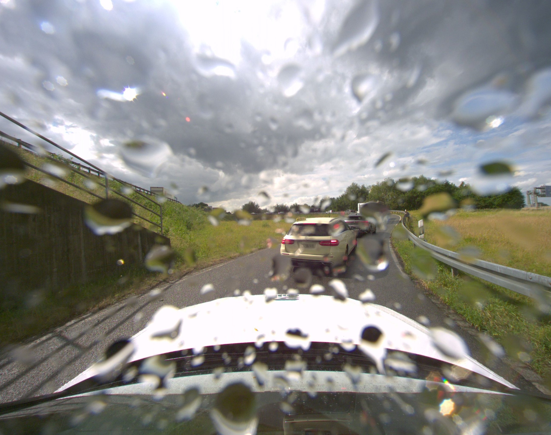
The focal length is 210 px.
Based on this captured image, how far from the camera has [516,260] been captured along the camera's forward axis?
20.1 feet

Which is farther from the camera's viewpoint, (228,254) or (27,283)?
(228,254)

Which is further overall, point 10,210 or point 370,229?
point 370,229

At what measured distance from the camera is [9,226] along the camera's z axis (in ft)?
13.7

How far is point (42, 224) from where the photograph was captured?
15.3ft

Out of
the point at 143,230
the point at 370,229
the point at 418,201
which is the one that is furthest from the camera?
the point at 418,201

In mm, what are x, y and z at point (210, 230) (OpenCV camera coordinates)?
(-7074, 1440, 21194)

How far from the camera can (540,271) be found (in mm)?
4845

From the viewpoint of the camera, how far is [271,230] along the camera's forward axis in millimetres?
19775

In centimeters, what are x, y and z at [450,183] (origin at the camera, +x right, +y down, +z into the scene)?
(5039, -957, 6081)

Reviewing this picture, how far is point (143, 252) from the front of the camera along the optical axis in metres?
6.96

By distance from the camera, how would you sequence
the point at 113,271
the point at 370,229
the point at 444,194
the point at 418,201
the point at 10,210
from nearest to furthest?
the point at 10,210
the point at 113,271
the point at 370,229
the point at 444,194
the point at 418,201

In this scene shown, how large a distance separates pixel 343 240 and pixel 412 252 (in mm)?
2831

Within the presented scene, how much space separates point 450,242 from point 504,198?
66.6 meters

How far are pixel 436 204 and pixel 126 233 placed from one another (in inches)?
2712

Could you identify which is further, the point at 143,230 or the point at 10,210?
the point at 143,230

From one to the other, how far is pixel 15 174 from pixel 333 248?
7175 mm

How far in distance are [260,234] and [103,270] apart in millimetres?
11722

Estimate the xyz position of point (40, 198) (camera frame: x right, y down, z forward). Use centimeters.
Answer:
(-541, -40, 467)

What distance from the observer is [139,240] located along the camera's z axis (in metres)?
6.90

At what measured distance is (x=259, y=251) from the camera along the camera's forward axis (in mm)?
8964

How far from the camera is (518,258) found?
20.3ft

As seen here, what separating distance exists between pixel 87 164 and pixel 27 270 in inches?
115
